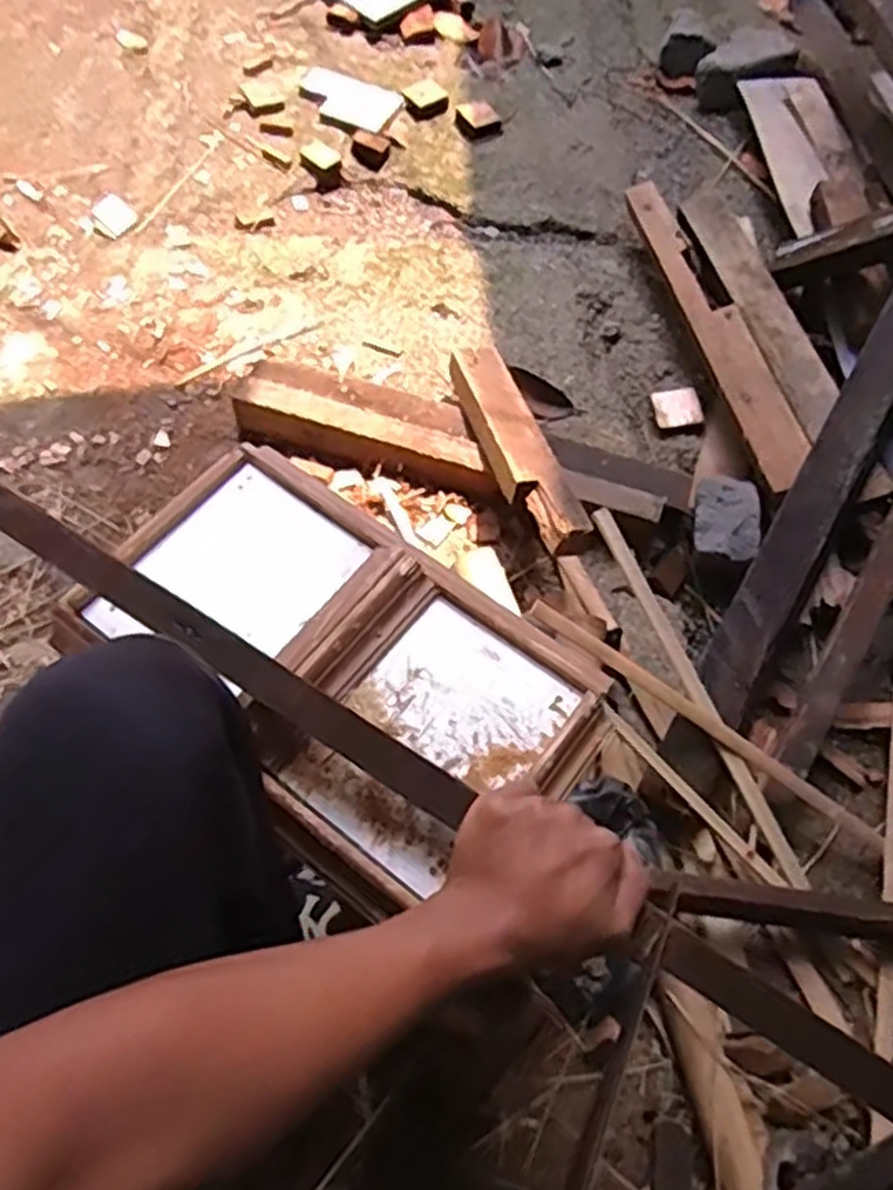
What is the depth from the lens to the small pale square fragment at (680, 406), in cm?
111.9
